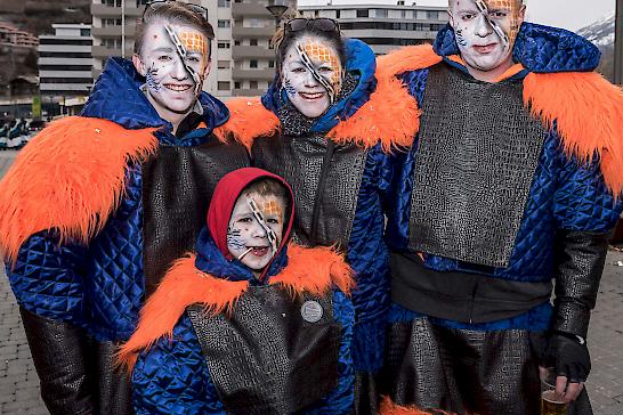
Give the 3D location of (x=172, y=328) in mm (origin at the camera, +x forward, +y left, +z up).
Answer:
(2127, 454, -398)

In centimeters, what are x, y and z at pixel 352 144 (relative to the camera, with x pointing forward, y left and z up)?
(254, -16, 25)

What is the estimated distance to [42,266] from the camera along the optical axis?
2203 mm

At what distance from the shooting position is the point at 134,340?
217cm

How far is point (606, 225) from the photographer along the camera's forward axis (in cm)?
238

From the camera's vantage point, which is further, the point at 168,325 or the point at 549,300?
the point at 549,300

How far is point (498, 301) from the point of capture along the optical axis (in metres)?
2.39

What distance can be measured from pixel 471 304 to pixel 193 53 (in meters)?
1.41

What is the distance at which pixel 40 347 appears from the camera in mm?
2263

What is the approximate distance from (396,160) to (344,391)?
918 millimetres

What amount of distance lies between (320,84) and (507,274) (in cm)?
102

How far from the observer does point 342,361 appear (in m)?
2.32

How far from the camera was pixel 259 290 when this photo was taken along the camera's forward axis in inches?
87.7

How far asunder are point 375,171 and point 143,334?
1067 millimetres

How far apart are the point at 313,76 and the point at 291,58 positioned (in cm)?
12

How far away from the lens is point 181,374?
2.09 metres

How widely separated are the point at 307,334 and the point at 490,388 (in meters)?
0.73

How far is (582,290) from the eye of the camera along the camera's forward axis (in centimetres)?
239

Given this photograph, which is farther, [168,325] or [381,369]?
[381,369]

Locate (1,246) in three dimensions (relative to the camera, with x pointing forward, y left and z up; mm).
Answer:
(2226, 1059, -134)
